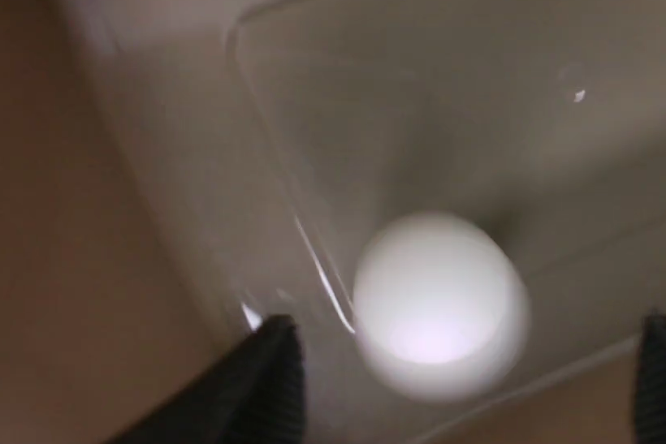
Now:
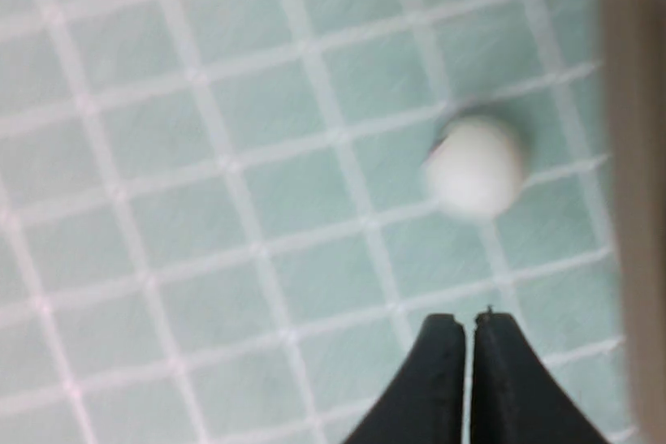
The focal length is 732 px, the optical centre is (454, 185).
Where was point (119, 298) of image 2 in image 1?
out of view
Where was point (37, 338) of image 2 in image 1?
out of view
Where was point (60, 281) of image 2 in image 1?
out of view
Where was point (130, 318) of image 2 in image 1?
out of view
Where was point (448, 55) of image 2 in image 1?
out of view
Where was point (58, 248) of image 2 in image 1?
out of view
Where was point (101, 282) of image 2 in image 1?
out of view
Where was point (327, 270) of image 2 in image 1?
out of view
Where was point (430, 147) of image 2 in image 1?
out of view
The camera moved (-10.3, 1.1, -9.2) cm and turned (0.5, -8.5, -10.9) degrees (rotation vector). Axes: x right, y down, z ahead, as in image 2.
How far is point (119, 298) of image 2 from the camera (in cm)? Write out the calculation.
In image 1: out of view, so can't triangulate
Depth by eye: about 30.0 cm
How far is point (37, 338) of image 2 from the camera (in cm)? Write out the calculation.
In image 1: out of view, so can't triangulate
Depth by eye: about 30.1 cm
